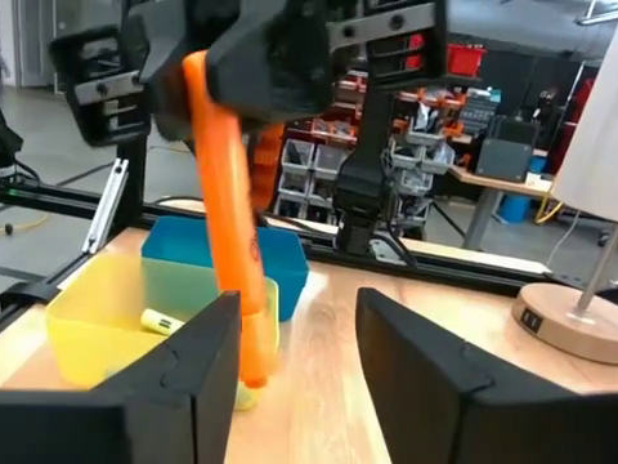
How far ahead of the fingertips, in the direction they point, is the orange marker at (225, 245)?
3.7 centimetres

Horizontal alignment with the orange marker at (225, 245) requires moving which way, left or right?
left

